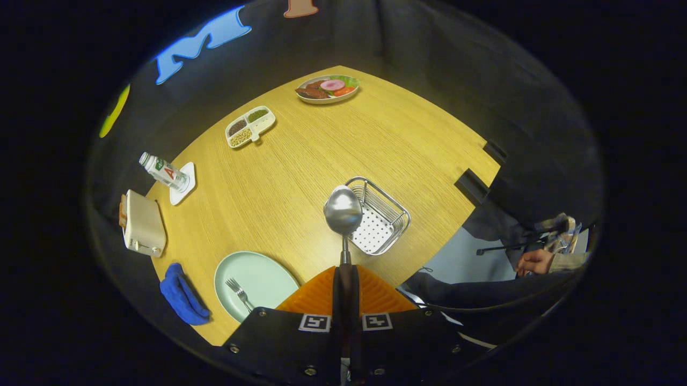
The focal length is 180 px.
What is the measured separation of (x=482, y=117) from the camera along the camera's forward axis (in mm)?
349

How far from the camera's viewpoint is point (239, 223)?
1.007 feet

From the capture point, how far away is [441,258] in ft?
3.251

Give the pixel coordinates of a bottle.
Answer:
[163,171]

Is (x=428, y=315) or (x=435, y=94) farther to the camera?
(x=435, y=94)

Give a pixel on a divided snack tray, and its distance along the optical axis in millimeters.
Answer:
(249, 126), 419 millimeters

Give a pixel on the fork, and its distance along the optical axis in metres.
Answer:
[239, 292], 0.238 metres

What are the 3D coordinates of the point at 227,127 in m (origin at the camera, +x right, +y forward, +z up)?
(-0.395, 0.431, 0.272)

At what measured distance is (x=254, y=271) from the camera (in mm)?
257

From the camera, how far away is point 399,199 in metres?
0.310

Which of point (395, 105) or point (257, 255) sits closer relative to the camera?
point (257, 255)

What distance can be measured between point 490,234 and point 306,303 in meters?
1.463

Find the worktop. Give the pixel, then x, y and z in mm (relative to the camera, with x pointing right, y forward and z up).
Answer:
(322, 161), at (-53, 357, 93)

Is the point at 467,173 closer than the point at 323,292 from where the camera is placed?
No

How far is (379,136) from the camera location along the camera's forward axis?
37.8cm

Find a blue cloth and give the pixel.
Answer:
(182, 295)

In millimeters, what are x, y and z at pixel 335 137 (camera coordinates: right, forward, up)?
(-29, 384, 167)

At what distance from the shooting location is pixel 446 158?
34.5 cm

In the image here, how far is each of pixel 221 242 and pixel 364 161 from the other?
358 mm

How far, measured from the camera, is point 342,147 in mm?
370

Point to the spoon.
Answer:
(343, 210)

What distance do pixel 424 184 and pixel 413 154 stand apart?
0.084 meters

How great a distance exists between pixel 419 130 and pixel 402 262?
1.167 feet
